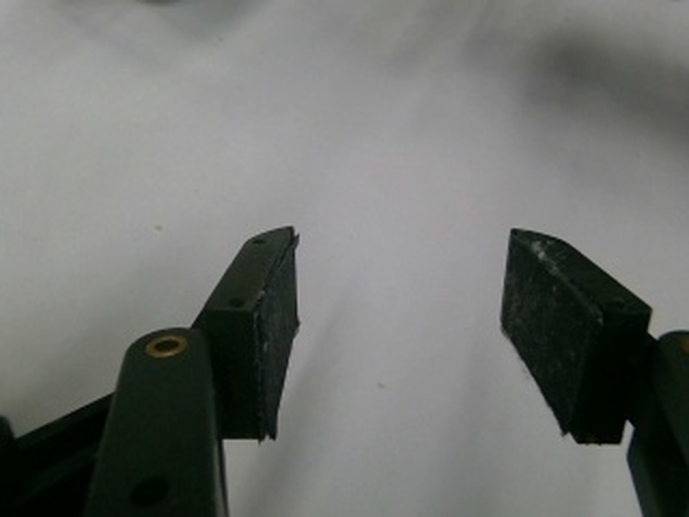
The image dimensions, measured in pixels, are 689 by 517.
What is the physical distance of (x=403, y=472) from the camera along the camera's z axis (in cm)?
14.7

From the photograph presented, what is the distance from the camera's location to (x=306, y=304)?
0.17 m

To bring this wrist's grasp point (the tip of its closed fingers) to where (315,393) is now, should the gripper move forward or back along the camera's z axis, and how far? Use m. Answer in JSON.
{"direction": "forward", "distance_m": 0.043}

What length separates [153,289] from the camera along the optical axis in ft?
0.52

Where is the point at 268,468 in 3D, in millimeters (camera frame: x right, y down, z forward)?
(-23, 63, 140)

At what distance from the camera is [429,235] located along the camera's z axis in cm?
19.4

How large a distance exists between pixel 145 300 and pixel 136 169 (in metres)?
0.06

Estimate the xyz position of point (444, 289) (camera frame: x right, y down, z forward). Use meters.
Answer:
(0.040, 0.012, 0.184)

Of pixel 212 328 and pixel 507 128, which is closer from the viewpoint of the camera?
pixel 212 328

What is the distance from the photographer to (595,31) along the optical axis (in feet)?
0.98

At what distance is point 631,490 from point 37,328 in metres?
0.20

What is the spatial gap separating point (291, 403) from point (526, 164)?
0.16 meters

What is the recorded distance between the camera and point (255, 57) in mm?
224

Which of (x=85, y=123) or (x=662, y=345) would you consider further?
(x=85, y=123)

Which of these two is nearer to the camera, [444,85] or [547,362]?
[547,362]

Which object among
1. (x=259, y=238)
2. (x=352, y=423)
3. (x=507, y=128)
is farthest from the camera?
(x=507, y=128)

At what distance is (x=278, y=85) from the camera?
219mm

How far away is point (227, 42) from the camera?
0.23m

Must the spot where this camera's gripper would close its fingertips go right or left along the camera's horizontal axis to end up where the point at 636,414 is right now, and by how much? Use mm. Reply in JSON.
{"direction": "right", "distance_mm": 33}

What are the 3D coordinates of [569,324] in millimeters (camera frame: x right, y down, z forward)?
(38, 11, 78)

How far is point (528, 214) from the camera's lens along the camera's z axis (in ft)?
0.69

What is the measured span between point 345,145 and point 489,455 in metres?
0.14

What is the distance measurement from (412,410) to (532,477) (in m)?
0.05

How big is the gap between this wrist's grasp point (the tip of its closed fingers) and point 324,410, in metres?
0.07

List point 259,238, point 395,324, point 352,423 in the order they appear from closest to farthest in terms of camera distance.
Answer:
point 259,238 → point 352,423 → point 395,324

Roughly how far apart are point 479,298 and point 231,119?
128 millimetres

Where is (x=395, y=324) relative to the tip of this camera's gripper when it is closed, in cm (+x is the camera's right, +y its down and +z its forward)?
(0.6, 2.2, 6.1)
